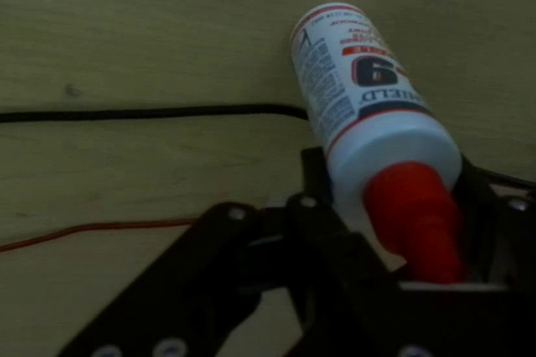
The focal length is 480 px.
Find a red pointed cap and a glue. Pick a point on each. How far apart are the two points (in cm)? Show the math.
Red pointed cap: pixel (416, 215), depth: about 13.4 cm
Glue: pixel (362, 74), depth: about 16.6 cm
Offset in the image plane: about 4.4 cm
Depth offset = 16.6 - 13.4 = 3.2 cm
Straight-line distance = sqrt(offset in the image plane^2 + depth offset^2) = sqrt(4.4^2 + 3.2^2) = 5.4 cm
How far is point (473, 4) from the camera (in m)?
0.23
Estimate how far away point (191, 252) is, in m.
0.10
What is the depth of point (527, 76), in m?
0.26
